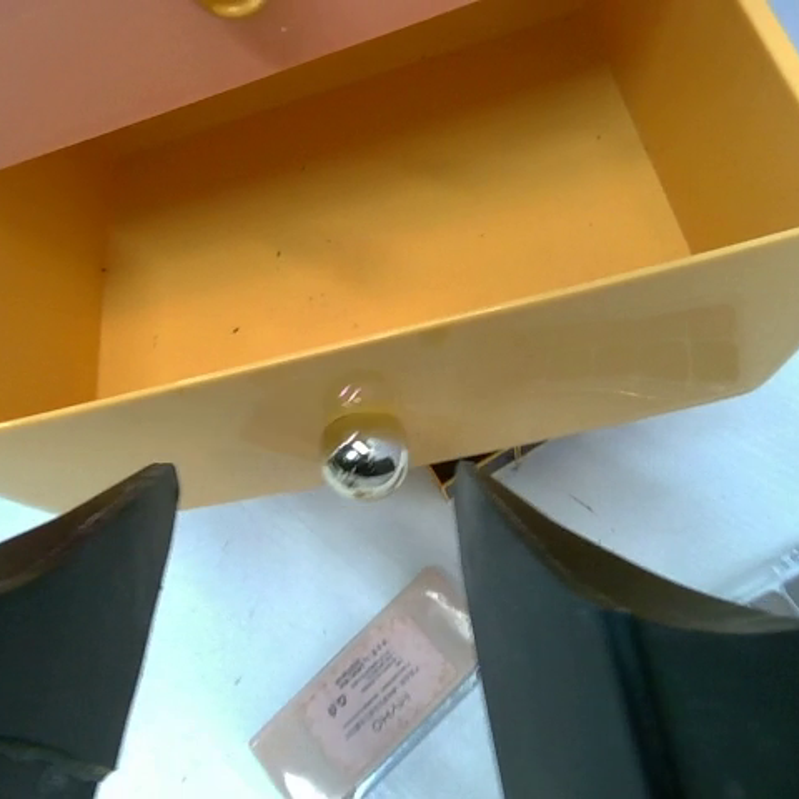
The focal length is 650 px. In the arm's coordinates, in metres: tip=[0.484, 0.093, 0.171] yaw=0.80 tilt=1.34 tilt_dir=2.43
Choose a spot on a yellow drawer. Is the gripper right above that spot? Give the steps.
Yellow drawer: pixel (583, 217)
Going straight down, the gripper lands at: (410, 591)
Offset right in the image ≈ 0.076 m
Offset up in the image ≈ 0.098 m
Image right, in the arm's axes = (cos(yaw), sin(yaw)) = (cos(0.80), sin(0.80)) = (0.697, 0.717)
Image up, in the arm's axes = (-sin(yaw), cos(yaw)) = (-0.717, 0.697)
Move = offset right × image right + offset up × image up = 0.076 × (0.697, 0.717) + 0.098 × (-0.717, 0.697) = (-0.017, 0.123) m
New position = tip + move = (0.484, 0.093) + (-0.017, 0.123) = (0.467, 0.216) m
Distance to move = √((-0.017)² + 0.123²) = 0.124 m
Lined up (within 0.02 m)? 0.124 ≥ 0.02, so no
